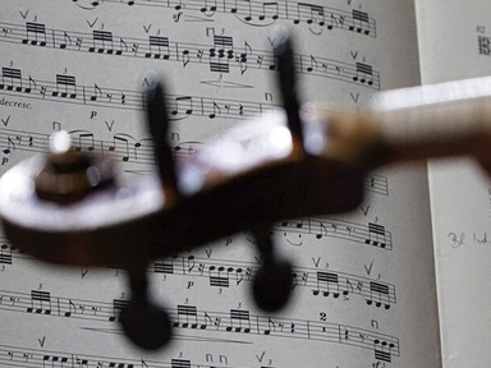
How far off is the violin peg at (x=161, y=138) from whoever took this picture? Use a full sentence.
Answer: The z-distance from the camera to the violin peg at (x=161, y=138) is 73.3 cm.
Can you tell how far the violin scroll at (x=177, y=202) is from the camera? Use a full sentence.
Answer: The violin scroll at (x=177, y=202) sits 74.9 cm from the camera.
